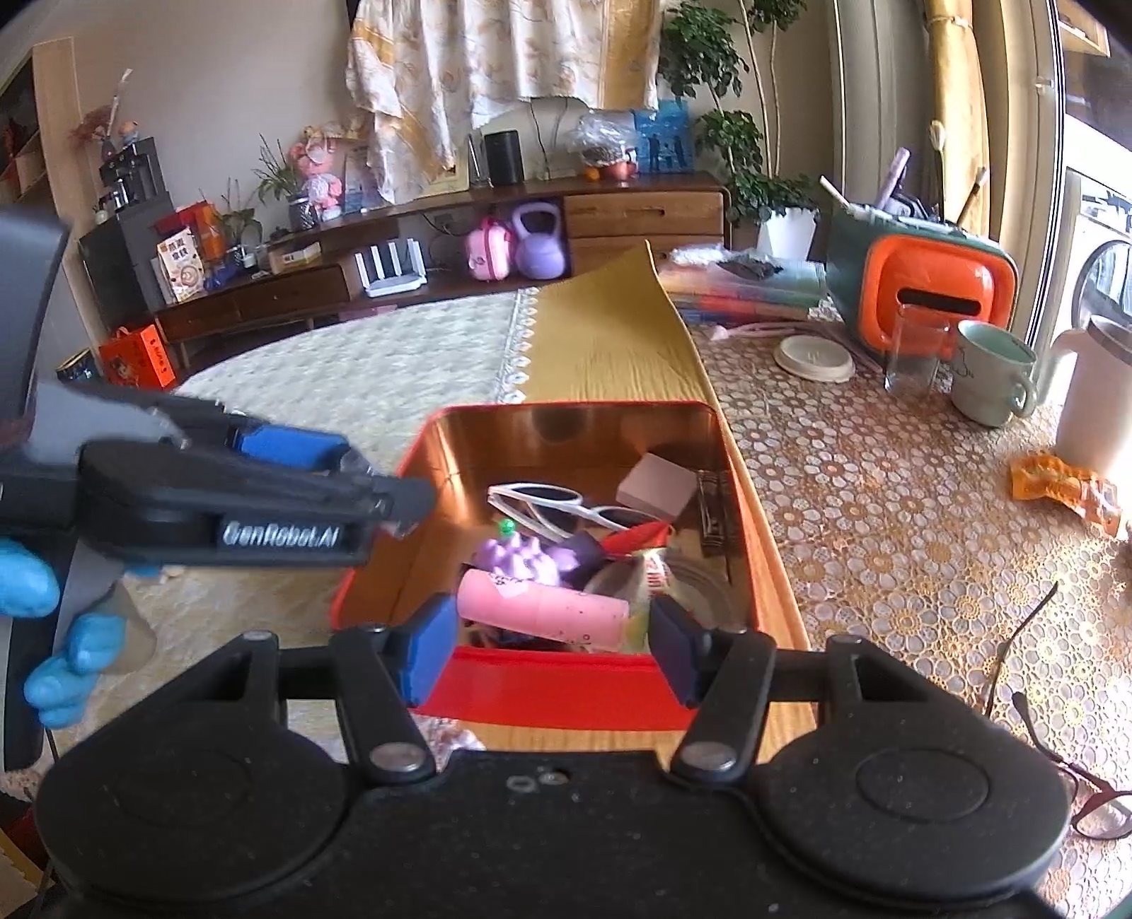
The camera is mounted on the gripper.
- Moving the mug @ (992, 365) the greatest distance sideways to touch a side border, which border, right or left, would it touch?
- left
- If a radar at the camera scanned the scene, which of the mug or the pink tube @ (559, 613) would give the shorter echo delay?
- the pink tube
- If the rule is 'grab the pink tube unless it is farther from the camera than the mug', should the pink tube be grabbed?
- yes
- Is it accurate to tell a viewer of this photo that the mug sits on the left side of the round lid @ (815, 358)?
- no
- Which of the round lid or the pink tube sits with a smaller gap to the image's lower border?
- the pink tube
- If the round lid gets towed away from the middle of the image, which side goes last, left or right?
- left
